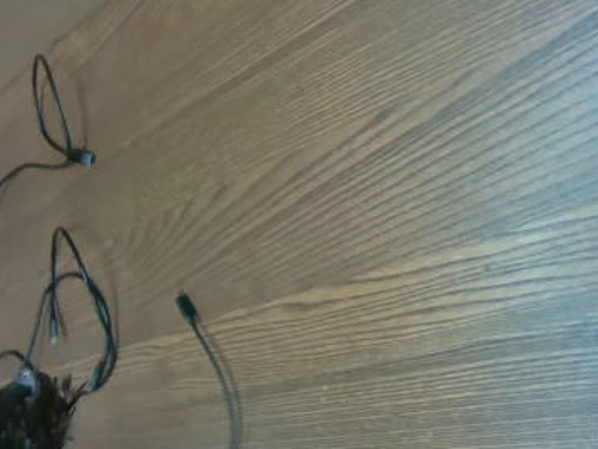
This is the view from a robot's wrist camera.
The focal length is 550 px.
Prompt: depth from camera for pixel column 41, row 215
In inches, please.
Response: 28.3 in

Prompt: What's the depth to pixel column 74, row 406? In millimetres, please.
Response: 696 mm

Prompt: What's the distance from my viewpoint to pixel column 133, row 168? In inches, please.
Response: 23.9 in

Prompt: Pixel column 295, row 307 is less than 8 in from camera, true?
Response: No

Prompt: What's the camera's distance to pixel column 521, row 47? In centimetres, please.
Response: 36.2 cm

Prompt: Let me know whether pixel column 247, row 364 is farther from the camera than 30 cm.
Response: Yes

